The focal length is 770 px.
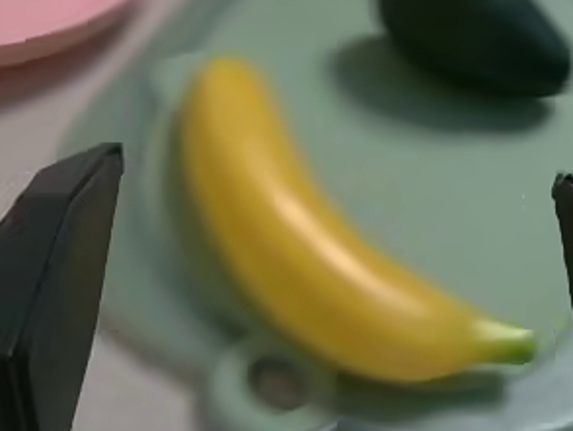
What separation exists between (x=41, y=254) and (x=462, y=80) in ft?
0.726

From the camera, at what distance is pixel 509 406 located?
0.685 feet

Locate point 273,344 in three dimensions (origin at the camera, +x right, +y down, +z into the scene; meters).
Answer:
(-0.003, 0.033, 0.204)

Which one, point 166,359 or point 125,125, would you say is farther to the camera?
point 125,125

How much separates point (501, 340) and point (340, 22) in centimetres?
16.7

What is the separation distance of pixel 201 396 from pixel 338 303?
0.043 metres

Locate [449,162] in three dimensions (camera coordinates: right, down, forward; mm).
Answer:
(57, -19, 269)

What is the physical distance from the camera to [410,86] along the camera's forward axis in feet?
0.963

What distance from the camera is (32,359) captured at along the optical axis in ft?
0.269

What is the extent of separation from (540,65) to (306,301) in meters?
0.138

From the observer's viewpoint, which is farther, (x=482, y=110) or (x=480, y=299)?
(x=482, y=110)

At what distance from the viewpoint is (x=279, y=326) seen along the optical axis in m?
0.205

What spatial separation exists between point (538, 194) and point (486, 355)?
87mm

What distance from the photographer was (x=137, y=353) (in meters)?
0.206

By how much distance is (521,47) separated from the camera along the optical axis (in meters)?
0.268

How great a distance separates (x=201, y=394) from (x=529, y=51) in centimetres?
16.4

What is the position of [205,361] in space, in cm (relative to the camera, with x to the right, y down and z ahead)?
(-2.1, 3.8, 20.5)

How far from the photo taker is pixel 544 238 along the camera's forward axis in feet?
0.821

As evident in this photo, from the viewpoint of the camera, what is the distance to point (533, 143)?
11.02 inches

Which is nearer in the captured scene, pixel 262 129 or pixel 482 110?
pixel 262 129

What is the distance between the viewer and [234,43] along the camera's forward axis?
0.979ft
